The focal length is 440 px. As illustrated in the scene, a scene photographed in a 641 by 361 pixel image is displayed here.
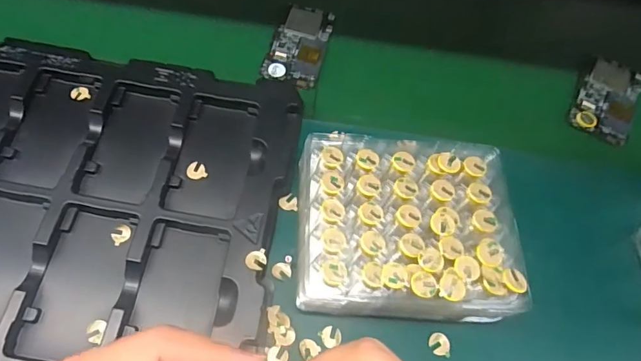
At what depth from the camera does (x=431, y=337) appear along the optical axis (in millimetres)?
397

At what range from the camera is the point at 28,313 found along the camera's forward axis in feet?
1.112

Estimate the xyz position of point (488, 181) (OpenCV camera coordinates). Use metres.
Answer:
(0.146, 0.001, 0.411)

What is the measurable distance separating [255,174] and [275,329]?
0.471 feet

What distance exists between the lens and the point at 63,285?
14.14 inches

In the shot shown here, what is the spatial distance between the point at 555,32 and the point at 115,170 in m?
0.631

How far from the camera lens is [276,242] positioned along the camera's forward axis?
41.3 centimetres

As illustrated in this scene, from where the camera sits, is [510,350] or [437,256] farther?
[510,350]

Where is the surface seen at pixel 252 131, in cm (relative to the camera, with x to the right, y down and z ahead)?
(-7.1, -5.0, 44.9)

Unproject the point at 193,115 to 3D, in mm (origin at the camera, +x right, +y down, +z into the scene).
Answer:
(-133, -68, 452)

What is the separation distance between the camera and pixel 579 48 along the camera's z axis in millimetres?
656

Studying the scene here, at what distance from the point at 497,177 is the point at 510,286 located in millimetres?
100

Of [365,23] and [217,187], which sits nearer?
[217,187]

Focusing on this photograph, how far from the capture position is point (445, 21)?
2.513 ft

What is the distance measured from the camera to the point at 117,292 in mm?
363

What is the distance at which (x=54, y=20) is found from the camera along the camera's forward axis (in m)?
0.645

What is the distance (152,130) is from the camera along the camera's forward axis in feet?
1.441

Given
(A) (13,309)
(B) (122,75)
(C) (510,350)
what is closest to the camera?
(A) (13,309)

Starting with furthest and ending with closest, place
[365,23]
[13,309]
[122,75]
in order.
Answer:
[365,23], [122,75], [13,309]

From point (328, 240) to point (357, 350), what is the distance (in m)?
0.156

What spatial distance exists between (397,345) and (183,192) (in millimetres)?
235

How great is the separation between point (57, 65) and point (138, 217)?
212mm
